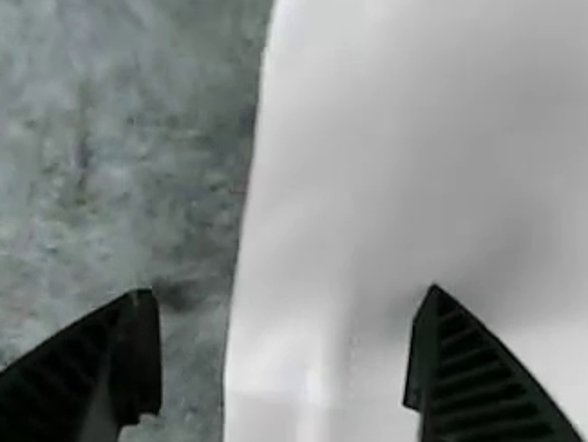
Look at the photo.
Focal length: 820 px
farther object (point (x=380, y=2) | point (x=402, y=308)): point (x=402, y=308)
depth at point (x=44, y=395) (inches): 4.0
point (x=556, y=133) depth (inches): 4.7
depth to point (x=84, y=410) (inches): 4.0
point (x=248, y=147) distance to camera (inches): 4.6
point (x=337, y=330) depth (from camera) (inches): 5.3
